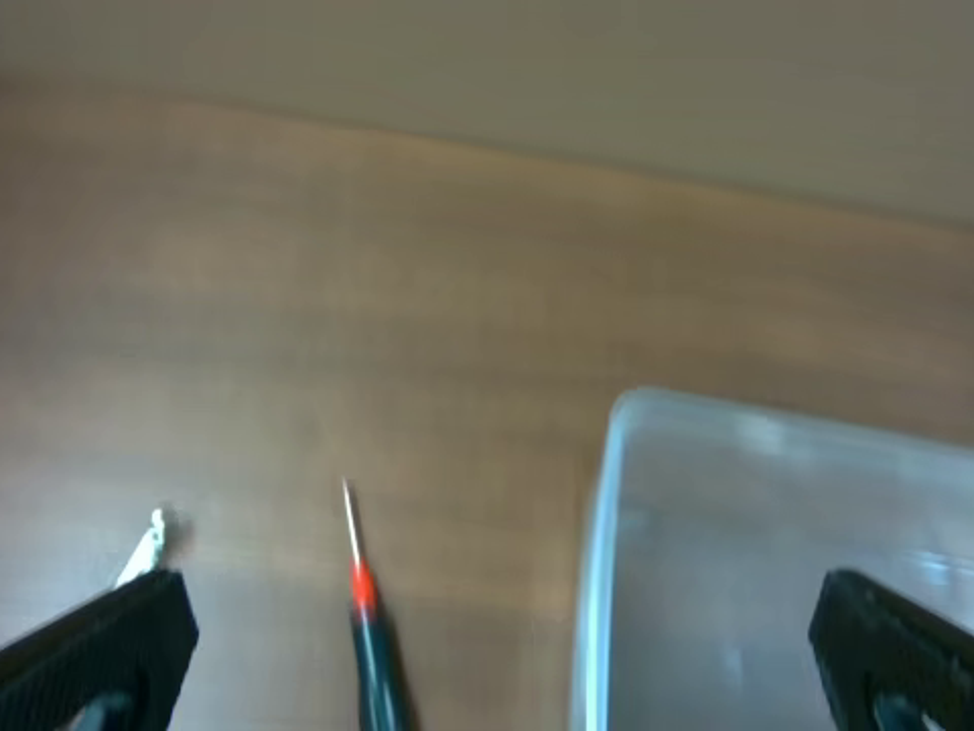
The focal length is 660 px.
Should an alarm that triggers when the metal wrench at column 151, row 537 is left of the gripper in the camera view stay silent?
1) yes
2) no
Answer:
2
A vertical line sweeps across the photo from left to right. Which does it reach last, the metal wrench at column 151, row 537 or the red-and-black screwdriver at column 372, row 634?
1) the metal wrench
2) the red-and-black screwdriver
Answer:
2
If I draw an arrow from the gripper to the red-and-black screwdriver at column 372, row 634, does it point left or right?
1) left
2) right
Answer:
1
